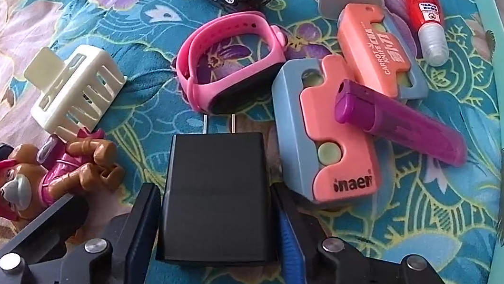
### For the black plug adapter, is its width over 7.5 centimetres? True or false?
False

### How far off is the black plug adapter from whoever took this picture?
9.8 centimetres

